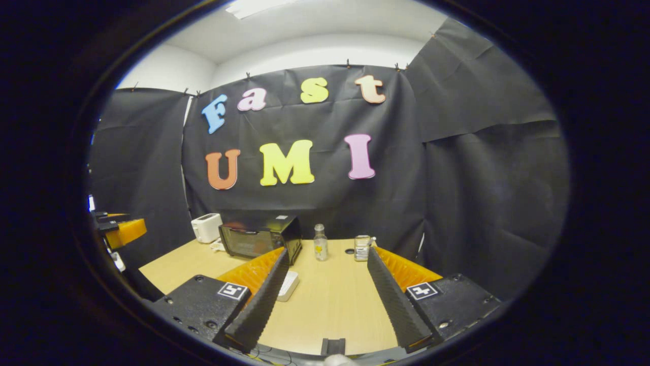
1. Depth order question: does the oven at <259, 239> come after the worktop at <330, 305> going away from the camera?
yes
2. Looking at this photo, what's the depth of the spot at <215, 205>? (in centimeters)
Somewhere near 106.4 centimeters.
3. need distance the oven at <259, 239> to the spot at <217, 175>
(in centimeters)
They're about 77.6 centimeters apart.
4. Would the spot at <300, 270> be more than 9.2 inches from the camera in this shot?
yes
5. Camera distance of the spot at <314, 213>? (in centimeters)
It's 100.1 centimeters away.
